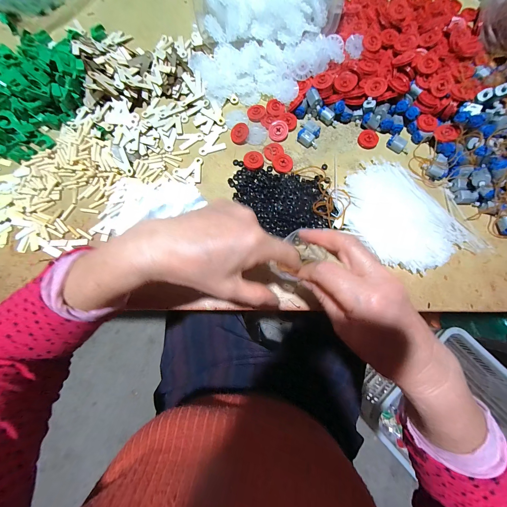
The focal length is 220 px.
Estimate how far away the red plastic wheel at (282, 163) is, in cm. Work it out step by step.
Edge pixels: (271, 163), (293, 163)
Physical span ≈ 3.5 cm
Span in the image = 293 - 271 = 22 px
Depth = focal length · physical span / span in the image = 220 · 3.5 / 22 = 35.0 cm
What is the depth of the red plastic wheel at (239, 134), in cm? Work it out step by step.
Edge pixels: (239, 122), (239, 145)
Physical span ≈ 3.9 cm
Span in the image = 145 - 122 = 23 px
Depth = focal length · physical span / span in the image = 220 · 3.9 / 23 = 37.3 cm
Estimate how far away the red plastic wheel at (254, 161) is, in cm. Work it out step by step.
Edge pixels: (243, 160), (264, 160)
Physical span ≈ 3.4 cm
Span in the image = 264 - 243 = 21 px
Depth = focal length · physical span / span in the image = 220 · 3.4 / 21 = 35.6 cm
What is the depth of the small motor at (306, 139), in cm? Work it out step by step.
Edge pixels: (297, 133), (314, 145)
Physical span ≈ 3.6 cm
Span in the image = √((314 - 297)² + (145 - 133)²) = 21 px
Depth = focal length · physical span / span in the image = 220 · 3.6 / 21 = 37.7 cm
